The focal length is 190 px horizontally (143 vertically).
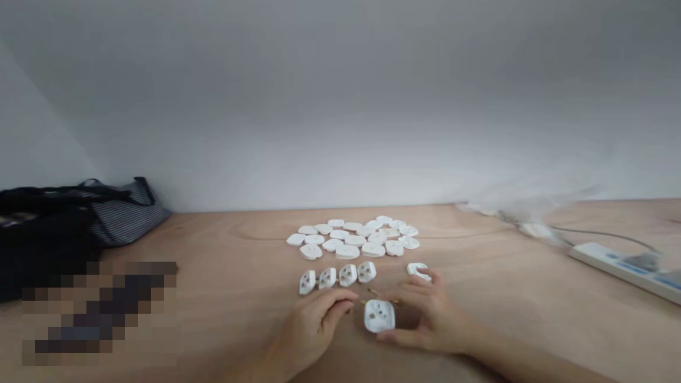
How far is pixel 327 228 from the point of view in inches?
20.33

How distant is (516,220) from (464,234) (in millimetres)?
213

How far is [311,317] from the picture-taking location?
0.206 meters

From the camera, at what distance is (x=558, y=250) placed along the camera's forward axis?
0.390m

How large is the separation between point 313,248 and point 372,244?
131 millimetres

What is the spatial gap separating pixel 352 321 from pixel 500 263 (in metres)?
0.320

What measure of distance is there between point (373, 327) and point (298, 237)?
0.300 m

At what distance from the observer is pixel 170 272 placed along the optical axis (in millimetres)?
399

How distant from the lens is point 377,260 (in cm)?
38.4

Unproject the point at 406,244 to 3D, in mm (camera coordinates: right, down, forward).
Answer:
(152, 160, 428)

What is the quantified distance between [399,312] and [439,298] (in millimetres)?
87

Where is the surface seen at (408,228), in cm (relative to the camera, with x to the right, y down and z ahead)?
(18.1, 13.2, 50.0)

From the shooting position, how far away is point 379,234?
1.545 ft

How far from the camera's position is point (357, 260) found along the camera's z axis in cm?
38.4

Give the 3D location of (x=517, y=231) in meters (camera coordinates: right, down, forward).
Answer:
(0.458, 0.136, 0.466)

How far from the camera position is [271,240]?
0.476m

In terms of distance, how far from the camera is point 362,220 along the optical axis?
553 millimetres
